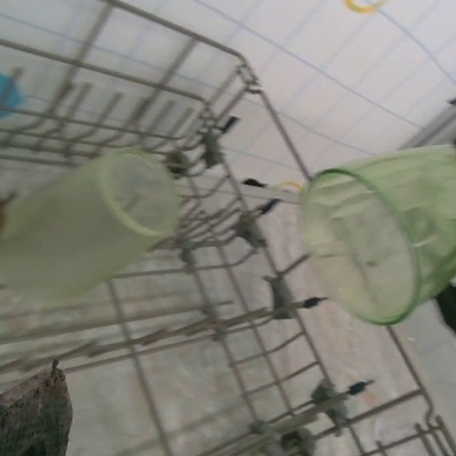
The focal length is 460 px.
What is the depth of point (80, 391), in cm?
34.0
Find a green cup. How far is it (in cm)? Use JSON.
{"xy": [393, 225], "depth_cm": 20.9}
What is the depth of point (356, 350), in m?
0.608
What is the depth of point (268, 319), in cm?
49.8
